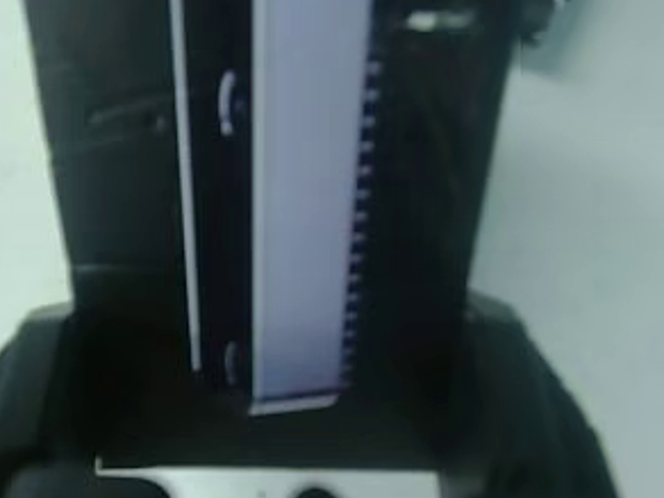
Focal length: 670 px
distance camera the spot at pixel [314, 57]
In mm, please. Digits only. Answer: 82
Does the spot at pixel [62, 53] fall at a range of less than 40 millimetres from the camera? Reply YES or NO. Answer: NO.
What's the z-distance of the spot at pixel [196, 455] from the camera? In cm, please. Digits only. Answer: 10.1
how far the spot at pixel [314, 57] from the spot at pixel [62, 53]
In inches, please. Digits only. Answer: 1.2
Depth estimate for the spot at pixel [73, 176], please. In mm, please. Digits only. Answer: 86
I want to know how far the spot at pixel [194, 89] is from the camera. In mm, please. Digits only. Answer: 82
